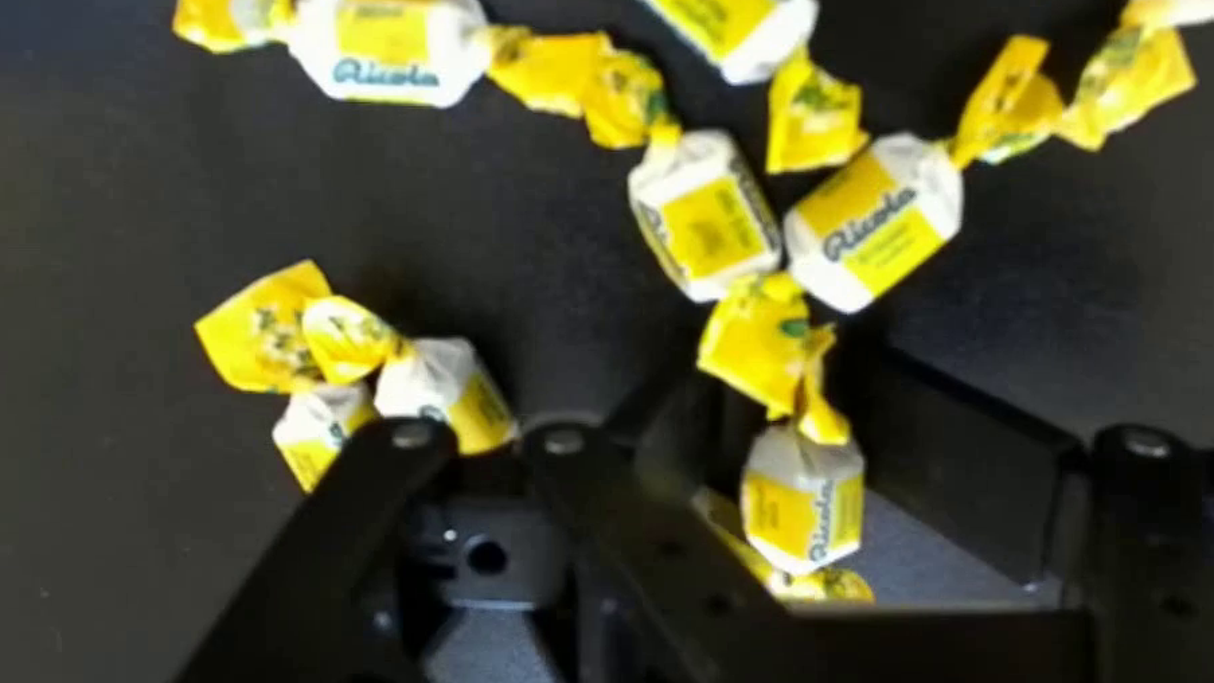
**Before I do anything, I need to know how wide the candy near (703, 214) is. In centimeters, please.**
About 1.7 centimeters.

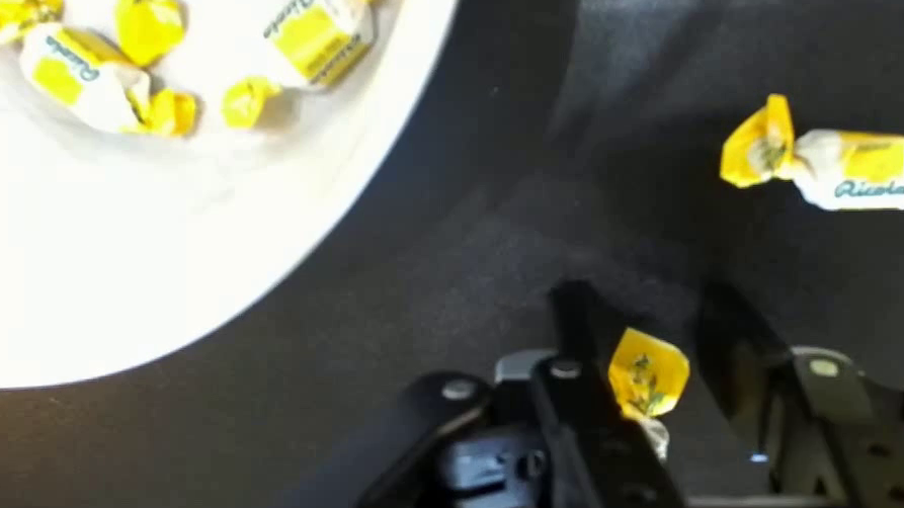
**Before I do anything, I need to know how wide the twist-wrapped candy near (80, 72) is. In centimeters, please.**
About 1.7 centimeters.

